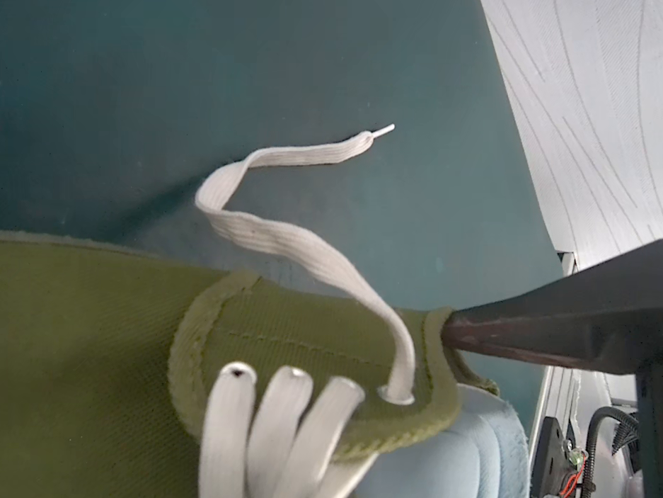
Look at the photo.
I want to know how far the spot at 552,163 is from the camera. Use a full sentence. Answer: The distance from the camera to the spot at 552,163 is 52.3 cm.
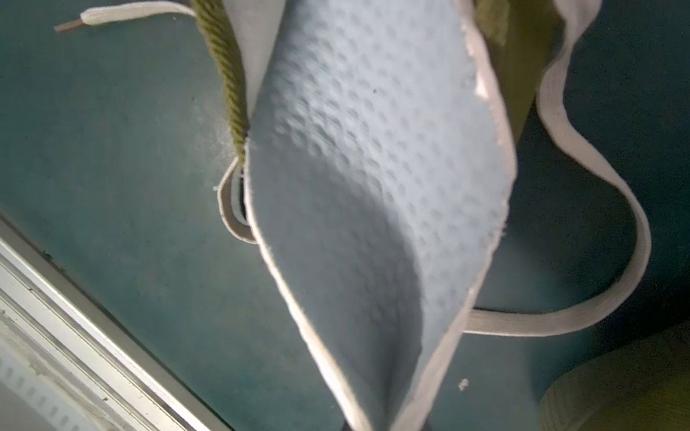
I want to know how far the spot at 286,390 is from the camera. Use a full sentence. Answer: The distance from the camera to the spot at 286,390 is 22.6 cm.
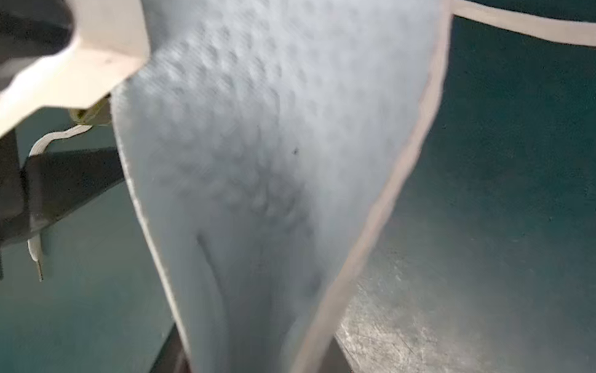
I want to know how far the spot at 472,29 is from the camera. Use a full sentence. Answer: The distance from the camera to the spot at 472,29 is 22.7 cm.
